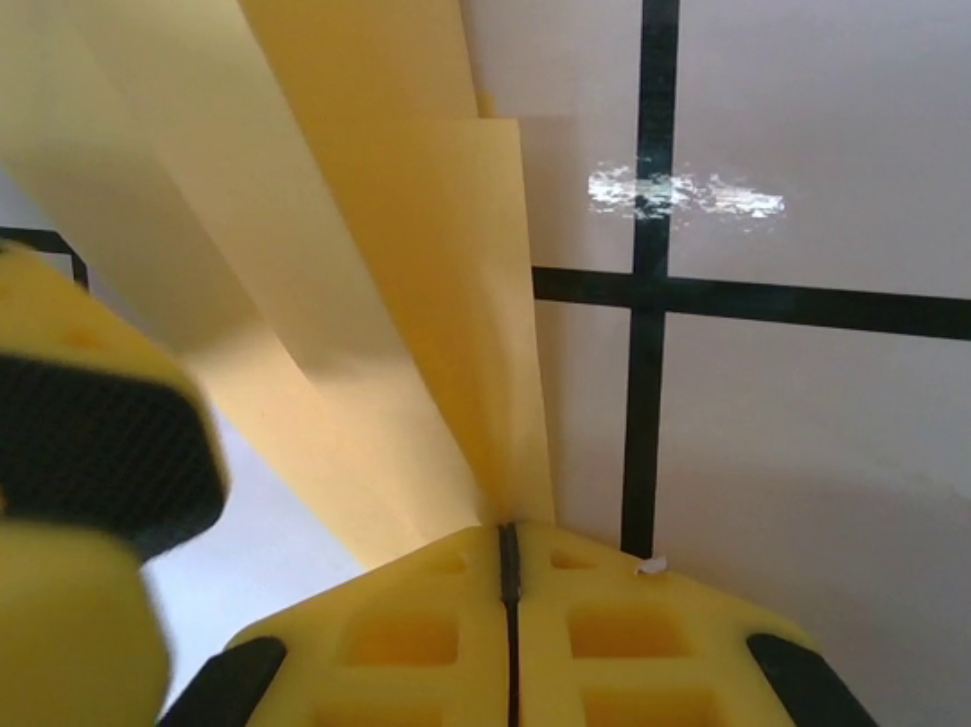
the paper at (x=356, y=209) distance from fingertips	0.05 m
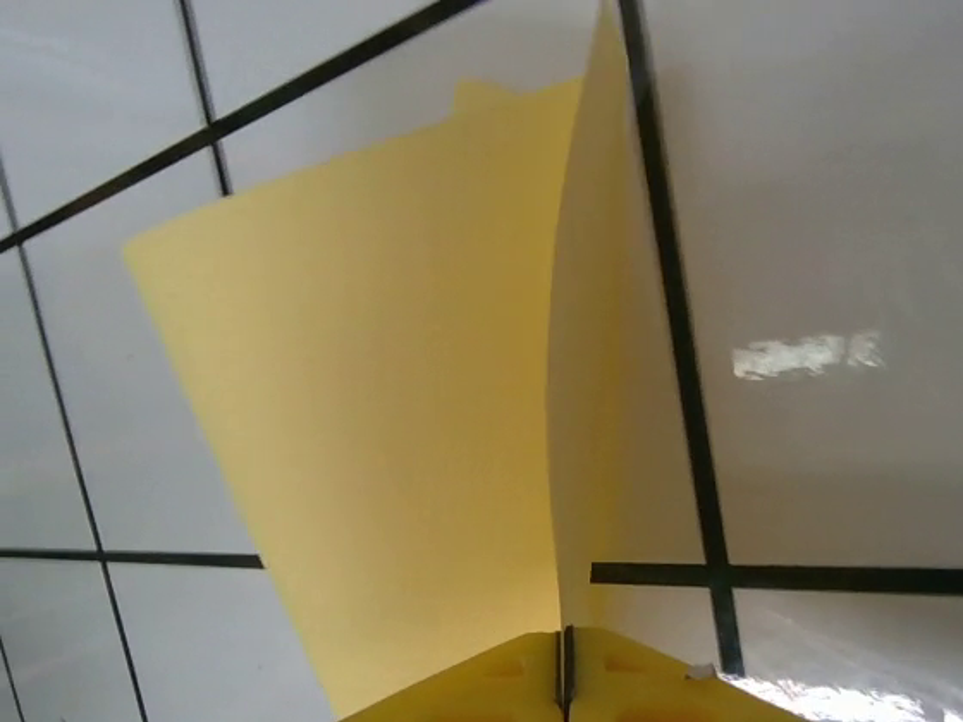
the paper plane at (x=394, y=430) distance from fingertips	0.06 m
